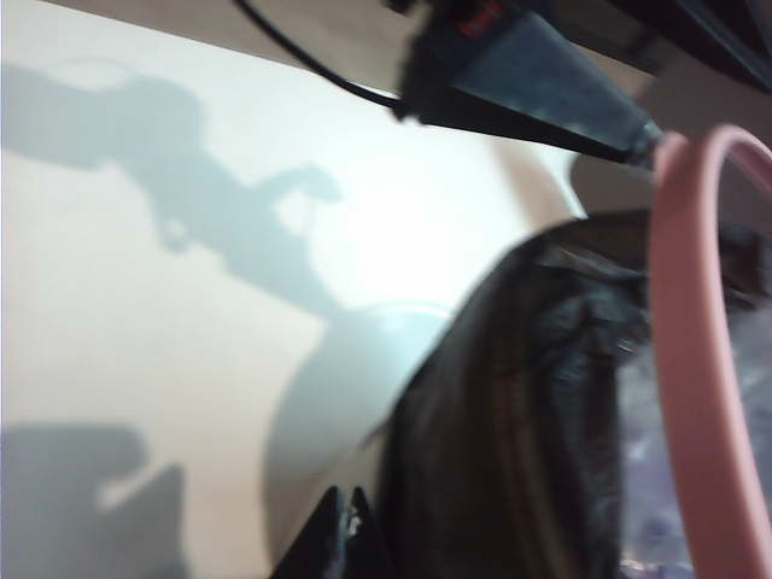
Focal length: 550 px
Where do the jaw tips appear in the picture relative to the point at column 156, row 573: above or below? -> above
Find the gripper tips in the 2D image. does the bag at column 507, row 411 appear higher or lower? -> higher
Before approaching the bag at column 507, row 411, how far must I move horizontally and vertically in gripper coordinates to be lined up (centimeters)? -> 4.1 cm right and 3.2 cm down
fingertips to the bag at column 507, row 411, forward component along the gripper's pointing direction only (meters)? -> approx. 0.056 m
